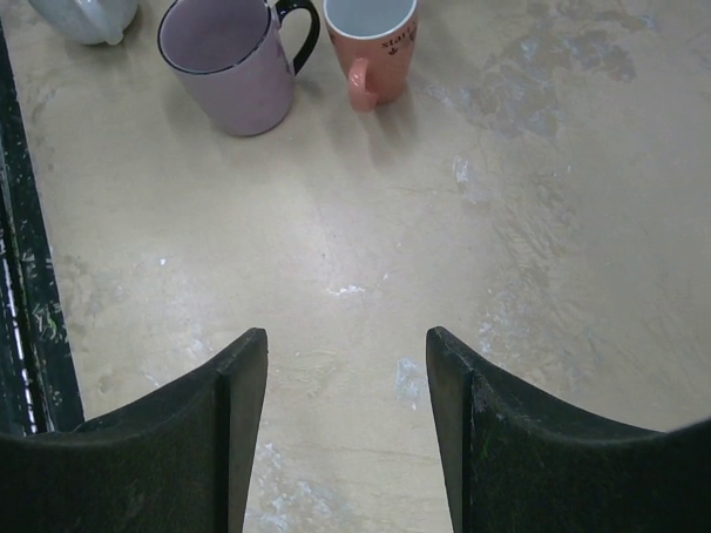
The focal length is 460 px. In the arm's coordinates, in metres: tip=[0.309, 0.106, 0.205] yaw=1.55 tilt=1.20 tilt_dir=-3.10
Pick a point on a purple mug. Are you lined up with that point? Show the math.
Purple mug: at (222, 47)
Where the gripper would land if lowered vertically: (387, 388)
Gap right in the picture ~ -0.131 m
Gap up in the picture ~ 0.284 m
Picture right, in the arm's axes = (cos(yaw), sin(yaw)) = (cos(1.55), sin(1.55)) = (0.021, 1.000)
Picture up, in the arm's axes = (-sin(yaw), cos(yaw)) = (-1.000, 0.021)
Move = gap right * picture right + gap up * picture up = -0.131 * (0.021, 1.000) + 0.284 * (-1.000, 0.021) = (-0.287, -0.125) m
New position = tip + move = (0.309, 0.106) + (-0.287, -0.125) = (0.022, -0.019) m
Length of the move = sqrt((-0.287)**2 + (-0.125)**2) = 0.313 m
Lined up (within 0.02 m)? 0.313 >= 0.02, so no
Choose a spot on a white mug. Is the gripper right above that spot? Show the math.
White mug: at (89, 22)
Where the gripper would land if lowered vertically: (387, 388)
Gap right in the picture ~ -0.263 m
Gap up in the picture ~ 0.329 m
Picture right, in the arm's axes = (cos(yaw), sin(yaw)) = (cos(1.55), sin(1.55)) = (0.021, 1.000)
Picture up, in the arm's axes = (-sin(yaw), cos(yaw)) = (-1.000, 0.021)
Move = gap right * picture right + gap up * picture up = -0.263 * (0.021, 1.000) + 0.329 * (-1.000, 0.021) = (-0.335, -0.256) m
New position = tip + move = (0.309, 0.106) + (-0.335, -0.256) = (-0.026, -0.150) m
Length of the move = sqrt((-0.335)**2 + (-0.256)**2) = 0.422 m
Lined up (within 0.02 m)? 0.422 >= 0.02, so no
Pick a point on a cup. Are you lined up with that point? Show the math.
Cup: at (366, 47)
Where the gripper would land if lowered vertically: (387, 388)
Gap right in the picture ~ -0.003 m
Gap up in the picture ~ 0.229 m
Picture right, in the arm's axes = (cos(yaw), sin(yaw)) = (cos(1.55), sin(1.55)) = (0.021, 1.000)
Picture up, in the arm's axes = (-sin(yaw), cos(yaw)) = (-1.000, 0.021)
Move = gap right * picture right + gap up * picture up = -0.003 * (0.021, 1.000) + 0.229 * (-1.000, 0.021) = (-0.229, 0.002) m
New position = tip + move = (0.309, 0.106) + (-0.229, 0.002) = (0.080, 0.108) m
Length of the move = sqrt((-0.229)**2 + 0.002**2) = 0.229 m
Lined up (within 0.02 m)? 0.229 >= 0.02, so no
